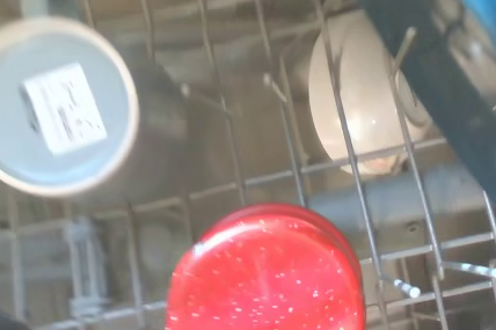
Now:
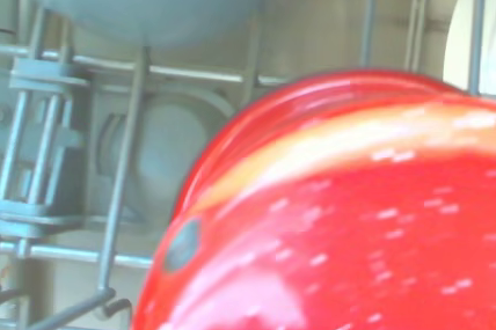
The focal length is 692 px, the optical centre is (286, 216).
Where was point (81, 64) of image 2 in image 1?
[98, 219]
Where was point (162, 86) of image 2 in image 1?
[142, 216]
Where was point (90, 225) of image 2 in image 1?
[125, 297]
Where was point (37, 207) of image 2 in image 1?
[98, 296]
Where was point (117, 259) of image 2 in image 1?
[146, 307]
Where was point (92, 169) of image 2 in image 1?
[118, 270]
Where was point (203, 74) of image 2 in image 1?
[159, 204]
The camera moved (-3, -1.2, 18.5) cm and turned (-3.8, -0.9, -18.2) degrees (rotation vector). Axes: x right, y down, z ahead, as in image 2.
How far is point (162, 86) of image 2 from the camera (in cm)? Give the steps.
In image 1: (142, 216)
Lens distortion: small
Corrected for the turn = (142, 216) rotated by (3.8, 0.9, 18.2) degrees = (167, 127)
Shift in y = 127 − 86 = 41 px
Pixels from centre = 127 − 216 = -89 px
Depth = (focal length × move down − pixels from centre × move ahead) / shift = (692 × (-1.2) − (-89) × 18.5) / 41 = (-830.4 − (-1646.5)) / 41 = 816.1 / 41 = 19.9 cm
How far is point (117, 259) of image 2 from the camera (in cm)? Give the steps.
In image 1: (146, 307)
Lens distortion: small
Corrected for the turn = (146, 307) rotated by (3.8, 0.9, 18.2) degrees = (144, 215)
Shift in y = 215 − 259 = -44 px
Pixels from centre = 215 − 216 = -1 px
Depth = (focal length × move down − pixels from centre × move ahead) / shift = (692 × (-1.2) − (-1) × 18.5) / (-44) = (-830.4 − (-18.5)) / (-44) = -811.9 / (-44) = 18.5 cm
